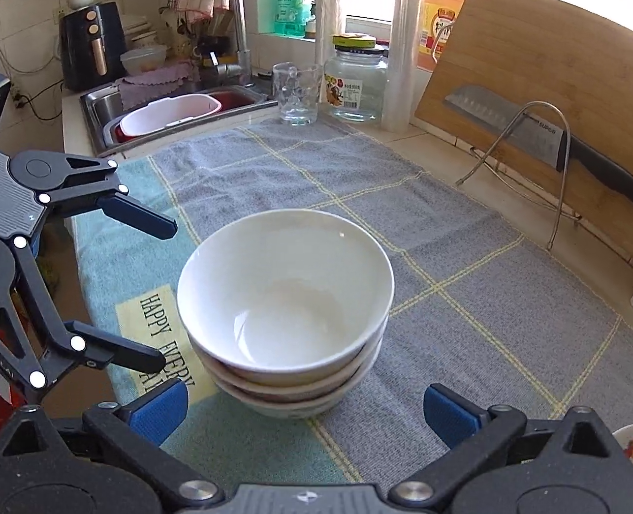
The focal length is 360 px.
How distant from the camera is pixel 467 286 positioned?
308mm

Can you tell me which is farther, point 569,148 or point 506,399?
point 569,148

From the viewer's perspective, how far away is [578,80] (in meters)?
0.307

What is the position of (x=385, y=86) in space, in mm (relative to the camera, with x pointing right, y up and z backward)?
(112, 279, -544)

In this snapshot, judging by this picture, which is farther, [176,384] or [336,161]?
[336,161]

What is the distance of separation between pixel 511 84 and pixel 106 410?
48.9 centimetres

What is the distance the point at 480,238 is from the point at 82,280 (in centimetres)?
40.4

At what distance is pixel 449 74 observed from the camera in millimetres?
434

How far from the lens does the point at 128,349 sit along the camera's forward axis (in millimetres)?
156

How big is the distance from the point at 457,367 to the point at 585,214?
0.810 ft

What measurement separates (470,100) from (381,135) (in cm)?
17.5

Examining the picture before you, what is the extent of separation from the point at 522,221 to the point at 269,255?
1.092ft

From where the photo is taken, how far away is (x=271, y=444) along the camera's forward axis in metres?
0.200

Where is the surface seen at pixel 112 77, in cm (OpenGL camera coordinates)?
(-65.4, 61.2, -96.9)

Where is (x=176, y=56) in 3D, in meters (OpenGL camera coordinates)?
(-0.494, 0.743, -1.122)

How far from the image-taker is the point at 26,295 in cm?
13.1

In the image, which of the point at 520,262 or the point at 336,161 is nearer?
the point at 520,262

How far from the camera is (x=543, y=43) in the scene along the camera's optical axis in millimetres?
330

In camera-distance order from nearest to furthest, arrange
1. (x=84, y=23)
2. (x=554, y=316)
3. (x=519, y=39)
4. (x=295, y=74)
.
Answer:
1. (x=554, y=316)
2. (x=519, y=39)
3. (x=295, y=74)
4. (x=84, y=23)

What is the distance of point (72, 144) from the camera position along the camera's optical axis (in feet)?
1.909

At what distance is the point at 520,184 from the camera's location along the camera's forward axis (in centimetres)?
46.3

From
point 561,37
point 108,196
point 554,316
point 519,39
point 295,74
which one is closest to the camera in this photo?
point 108,196

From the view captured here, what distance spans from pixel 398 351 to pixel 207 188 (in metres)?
0.285
